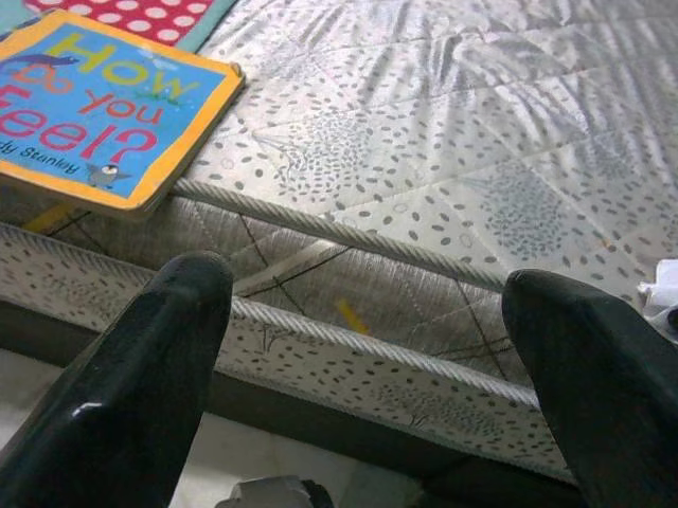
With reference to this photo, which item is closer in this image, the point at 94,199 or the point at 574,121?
the point at 94,199

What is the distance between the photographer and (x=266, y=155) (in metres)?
0.31

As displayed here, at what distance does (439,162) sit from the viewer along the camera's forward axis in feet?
1.12

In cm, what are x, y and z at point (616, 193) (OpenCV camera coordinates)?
(23.0, -5.2, 35.7)

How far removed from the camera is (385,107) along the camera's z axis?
14.80 inches

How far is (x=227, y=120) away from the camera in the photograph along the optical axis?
332 mm

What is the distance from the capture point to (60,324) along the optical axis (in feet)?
1.39

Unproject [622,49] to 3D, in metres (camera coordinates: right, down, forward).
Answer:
(0.367, -0.268, 0.557)

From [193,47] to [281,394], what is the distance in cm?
33.5

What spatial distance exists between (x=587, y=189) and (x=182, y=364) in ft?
1.21

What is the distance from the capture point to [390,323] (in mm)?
289

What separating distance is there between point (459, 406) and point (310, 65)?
0.32m

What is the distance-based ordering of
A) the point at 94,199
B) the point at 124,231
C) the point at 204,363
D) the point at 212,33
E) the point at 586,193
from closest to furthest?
the point at 204,363 < the point at 94,199 < the point at 124,231 < the point at 586,193 < the point at 212,33

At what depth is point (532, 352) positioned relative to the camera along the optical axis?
8.9cm

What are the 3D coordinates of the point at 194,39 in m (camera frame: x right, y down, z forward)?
(-0.133, -0.198, 0.393)

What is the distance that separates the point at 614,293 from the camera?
0.944 ft

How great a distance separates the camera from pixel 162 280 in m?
0.08

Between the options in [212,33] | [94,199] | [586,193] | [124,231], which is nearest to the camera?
[94,199]

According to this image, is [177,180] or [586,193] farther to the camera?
[586,193]

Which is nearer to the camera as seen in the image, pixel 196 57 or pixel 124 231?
pixel 124 231

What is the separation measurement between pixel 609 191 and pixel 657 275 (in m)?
0.09

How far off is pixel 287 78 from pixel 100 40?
0.496 ft

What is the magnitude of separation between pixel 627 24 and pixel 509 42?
0.26m
